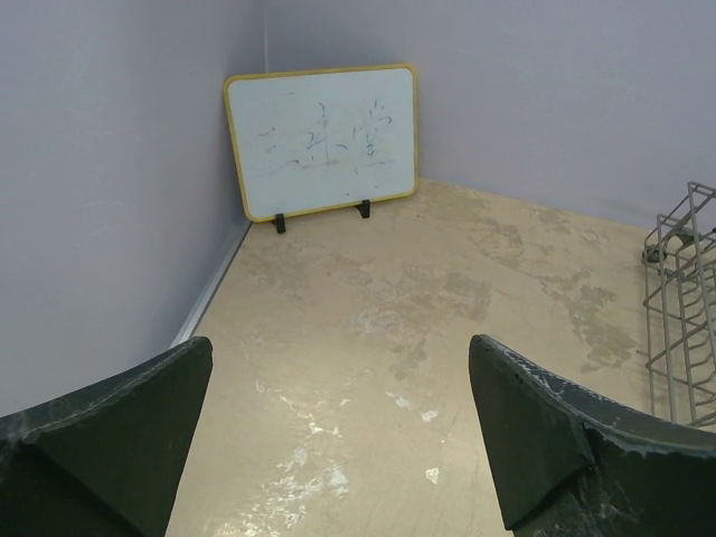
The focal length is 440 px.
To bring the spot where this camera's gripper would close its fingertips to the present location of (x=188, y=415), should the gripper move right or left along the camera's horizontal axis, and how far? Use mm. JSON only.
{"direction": "left", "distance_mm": 44}

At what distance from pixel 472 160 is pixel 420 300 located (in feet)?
0.99

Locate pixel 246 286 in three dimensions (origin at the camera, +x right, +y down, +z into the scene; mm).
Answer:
(-170, 21, 633)

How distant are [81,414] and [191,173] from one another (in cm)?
53.6

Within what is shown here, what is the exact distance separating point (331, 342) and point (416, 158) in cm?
35.7

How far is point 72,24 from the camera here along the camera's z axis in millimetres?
341

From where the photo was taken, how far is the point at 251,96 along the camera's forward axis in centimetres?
61.2

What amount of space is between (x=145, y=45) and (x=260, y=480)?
0.47 metres

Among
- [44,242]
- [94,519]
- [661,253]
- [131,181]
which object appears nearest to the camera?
[94,519]

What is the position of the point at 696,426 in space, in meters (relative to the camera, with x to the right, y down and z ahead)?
(0.441, 0.205, 0.570)

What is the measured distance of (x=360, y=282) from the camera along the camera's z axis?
66.0cm

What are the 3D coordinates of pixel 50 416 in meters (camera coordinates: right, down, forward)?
(-0.058, 0.027, 0.080)

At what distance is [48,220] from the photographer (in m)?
0.36

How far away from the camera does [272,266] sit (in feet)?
2.17

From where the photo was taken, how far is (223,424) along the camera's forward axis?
20.17 inches

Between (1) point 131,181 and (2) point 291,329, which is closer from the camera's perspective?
(1) point 131,181

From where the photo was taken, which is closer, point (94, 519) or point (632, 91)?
point (94, 519)

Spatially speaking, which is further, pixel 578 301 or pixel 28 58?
pixel 578 301

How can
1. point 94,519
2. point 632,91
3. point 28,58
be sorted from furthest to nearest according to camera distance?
point 632,91 → point 28,58 → point 94,519

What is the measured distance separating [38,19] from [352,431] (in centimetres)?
48.4

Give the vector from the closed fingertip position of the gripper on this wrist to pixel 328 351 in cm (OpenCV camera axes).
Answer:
(-3.9, 8.1, 43.6)

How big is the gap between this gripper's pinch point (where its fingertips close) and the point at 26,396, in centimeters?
37.6

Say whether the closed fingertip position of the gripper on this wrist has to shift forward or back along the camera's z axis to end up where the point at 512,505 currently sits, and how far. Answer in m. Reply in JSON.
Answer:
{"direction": "back", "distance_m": 0.041}

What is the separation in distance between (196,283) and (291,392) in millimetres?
229

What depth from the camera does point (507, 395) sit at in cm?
11.0

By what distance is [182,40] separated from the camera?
484 millimetres

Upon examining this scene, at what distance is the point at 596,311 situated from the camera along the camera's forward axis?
0.67 metres
